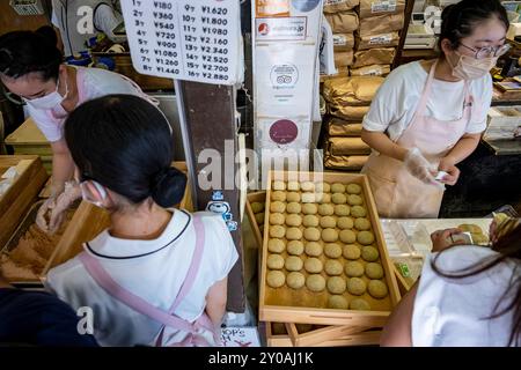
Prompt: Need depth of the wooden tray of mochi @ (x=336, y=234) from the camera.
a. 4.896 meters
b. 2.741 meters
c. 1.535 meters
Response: c. 1.535 meters

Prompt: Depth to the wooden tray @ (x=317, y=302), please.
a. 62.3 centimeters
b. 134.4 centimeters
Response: b. 134.4 centimeters

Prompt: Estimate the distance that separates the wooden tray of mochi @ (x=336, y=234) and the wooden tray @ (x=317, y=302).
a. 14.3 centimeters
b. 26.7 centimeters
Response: b. 26.7 centimeters

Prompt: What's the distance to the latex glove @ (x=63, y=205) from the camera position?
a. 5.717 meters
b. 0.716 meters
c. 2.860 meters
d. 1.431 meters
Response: d. 1.431 meters

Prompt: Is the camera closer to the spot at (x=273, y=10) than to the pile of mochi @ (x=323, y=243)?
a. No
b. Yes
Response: a. No

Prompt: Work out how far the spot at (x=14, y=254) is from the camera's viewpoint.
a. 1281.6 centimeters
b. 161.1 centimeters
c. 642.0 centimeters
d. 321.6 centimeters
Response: b. 161.1 centimeters

